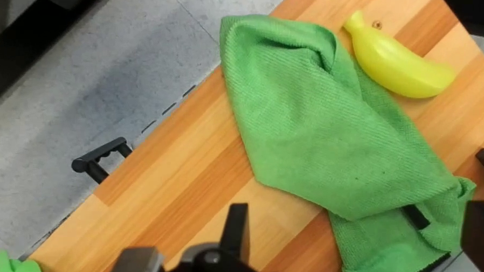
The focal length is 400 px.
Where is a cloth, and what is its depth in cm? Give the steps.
Location: (323, 118)
Edge pixels: (245, 15), (427, 267)
Apparent size = √((427 - 245)² + (267 - 15)²) = 311 px
True size ≈ 24.4 cm
Distance = focal length × true size / apparent size = 400 × 24.4 / 311 = 31.4 cm
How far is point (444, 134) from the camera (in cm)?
32.3
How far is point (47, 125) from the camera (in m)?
0.821
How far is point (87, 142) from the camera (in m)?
0.845
